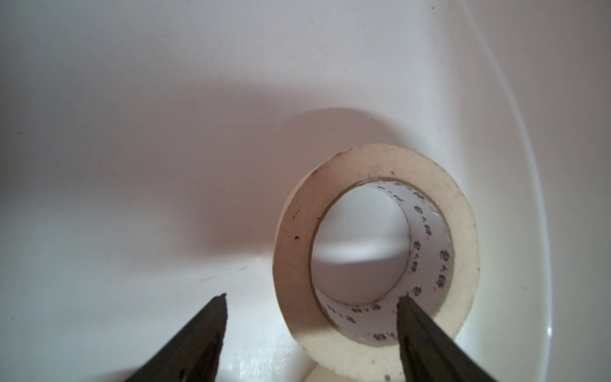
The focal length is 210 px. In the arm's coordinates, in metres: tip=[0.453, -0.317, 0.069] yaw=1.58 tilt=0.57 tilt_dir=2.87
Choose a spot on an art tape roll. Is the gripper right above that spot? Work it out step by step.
Art tape roll: at (347, 336)
Going straight down, the gripper lands at: (306, 300)
Gap right in the picture ~ 0.021 m
Gap up in the picture ~ -0.017 m
Picture right, in the arm's axes = (cos(yaw), sin(yaw)) = (cos(1.58), sin(1.58)) = (-0.009, 1.000)
Picture up, in the arm's axes = (-sin(yaw), cos(yaw)) = (-1.000, -0.009)
Move = gap right * picture right + gap up * picture up = 0.021 * (-0.009, 1.000) + (-0.017) * (-1.000, -0.009) = (0.017, 0.021) m
Target = tip + move = (0.453, -0.317) + (0.017, 0.021) = (0.470, -0.296) m
Length of the move = sqrt(0.017**2 + 0.021**2) = 0.027 m
Lined up (within 0.02 m)? 0.027 >= 0.02, so no
